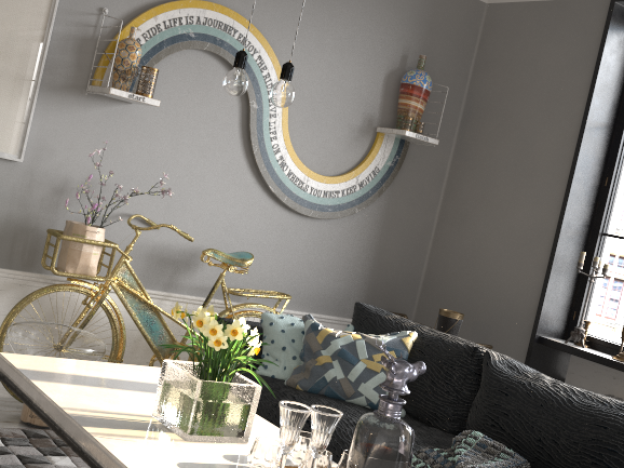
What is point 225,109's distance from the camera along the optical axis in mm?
4903

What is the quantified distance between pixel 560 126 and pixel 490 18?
0.95m

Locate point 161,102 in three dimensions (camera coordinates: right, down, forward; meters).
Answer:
(-0.74, -0.65, 4.69)

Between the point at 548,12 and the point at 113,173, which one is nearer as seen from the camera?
the point at 113,173

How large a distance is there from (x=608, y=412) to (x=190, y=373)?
1.56m

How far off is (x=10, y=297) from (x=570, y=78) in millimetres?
3127

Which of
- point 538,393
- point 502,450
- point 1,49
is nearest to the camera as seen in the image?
point 502,450

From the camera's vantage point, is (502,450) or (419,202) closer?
(502,450)

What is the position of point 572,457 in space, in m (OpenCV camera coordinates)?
(0.92, 0.79, 3.42)

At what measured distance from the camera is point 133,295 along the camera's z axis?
4563 millimetres

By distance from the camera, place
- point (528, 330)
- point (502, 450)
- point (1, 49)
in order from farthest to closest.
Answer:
point (528, 330)
point (1, 49)
point (502, 450)

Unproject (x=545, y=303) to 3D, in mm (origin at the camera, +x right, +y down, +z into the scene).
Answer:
(1230, 363, 5063)

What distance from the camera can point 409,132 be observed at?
17.3 feet

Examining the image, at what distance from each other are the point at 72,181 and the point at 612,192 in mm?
2806

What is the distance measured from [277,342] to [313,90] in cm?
153

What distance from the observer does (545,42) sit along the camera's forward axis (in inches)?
212

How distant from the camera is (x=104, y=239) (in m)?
4.39

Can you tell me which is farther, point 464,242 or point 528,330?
point 464,242

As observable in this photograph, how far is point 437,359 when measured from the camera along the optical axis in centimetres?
409

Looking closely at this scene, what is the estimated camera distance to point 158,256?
4.82 meters

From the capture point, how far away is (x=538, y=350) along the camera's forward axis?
5.09 meters

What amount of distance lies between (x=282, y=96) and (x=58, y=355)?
1.80 meters

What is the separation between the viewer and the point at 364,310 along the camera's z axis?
15.1ft
